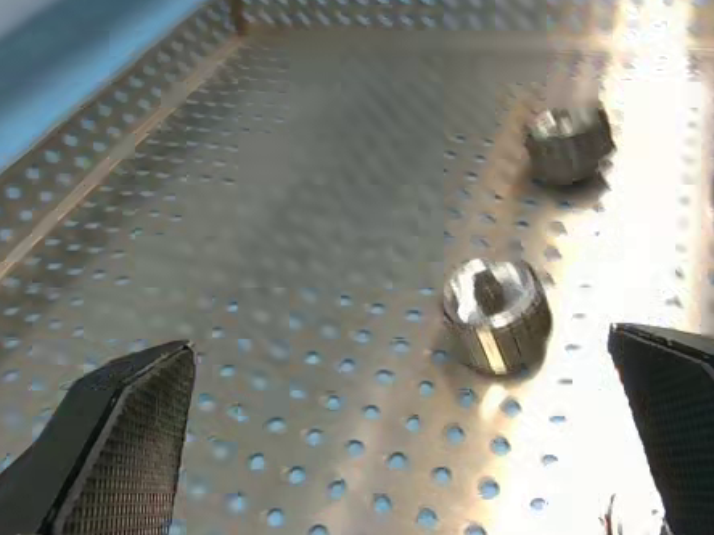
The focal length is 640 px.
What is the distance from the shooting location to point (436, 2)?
16.63 inches

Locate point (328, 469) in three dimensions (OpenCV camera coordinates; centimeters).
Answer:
(-1.0, 7.0, 21.9)

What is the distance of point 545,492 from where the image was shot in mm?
202

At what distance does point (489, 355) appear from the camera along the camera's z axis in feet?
0.775

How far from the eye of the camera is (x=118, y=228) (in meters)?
0.332

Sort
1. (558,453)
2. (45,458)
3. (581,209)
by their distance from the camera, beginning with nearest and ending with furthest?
(45,458) → (558,453) → (581,209)

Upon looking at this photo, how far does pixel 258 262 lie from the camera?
0.299 meters

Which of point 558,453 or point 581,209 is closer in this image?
point 558,453

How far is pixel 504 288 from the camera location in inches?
9.72

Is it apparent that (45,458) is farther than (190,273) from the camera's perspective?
No

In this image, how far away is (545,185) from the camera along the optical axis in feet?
0.995

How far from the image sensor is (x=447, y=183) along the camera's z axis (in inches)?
12.48

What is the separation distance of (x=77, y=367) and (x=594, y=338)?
0.697ft

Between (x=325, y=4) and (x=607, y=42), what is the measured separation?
19.3 cm

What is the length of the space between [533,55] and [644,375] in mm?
324

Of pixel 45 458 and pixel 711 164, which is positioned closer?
pixel 45 458

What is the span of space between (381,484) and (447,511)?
0.077 ft

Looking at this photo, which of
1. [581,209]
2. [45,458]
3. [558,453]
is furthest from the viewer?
[581,209]

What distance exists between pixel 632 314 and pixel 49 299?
26.0cm

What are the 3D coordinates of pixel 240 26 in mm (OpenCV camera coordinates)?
(-86, -177, 462)

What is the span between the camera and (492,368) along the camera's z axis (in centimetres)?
23.5

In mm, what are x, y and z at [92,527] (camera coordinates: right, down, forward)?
(-28, 28, 67)

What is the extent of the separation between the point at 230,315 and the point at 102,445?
0.686 ft
